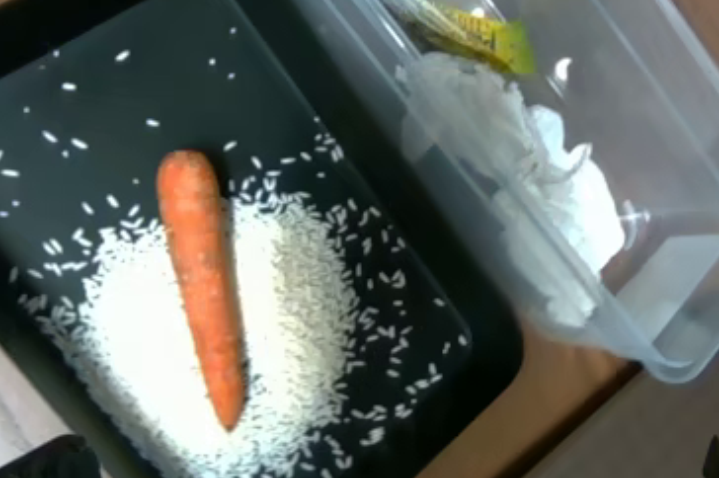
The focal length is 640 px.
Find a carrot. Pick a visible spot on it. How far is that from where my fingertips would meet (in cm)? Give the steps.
Where the fingertips would meet: at (392, 467), depth ≈ 9.5 cm
Carrot: at (190, 212), depth ≈ 28.7 cm
Forward = object depth - fingertip depth = 28.7 - 9.5 = 19.2 cm
Right of the fingertips ≈ -9.2 cm
Down from the fingertips ≈ -4.6 cm
Distance = √(forward² + right² + down²) = √(19.2² + (-9.2)² + (-4.6)²) = 21.8 cm
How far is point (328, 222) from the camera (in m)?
0.339
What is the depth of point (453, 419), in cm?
32.8
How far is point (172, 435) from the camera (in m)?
0.303
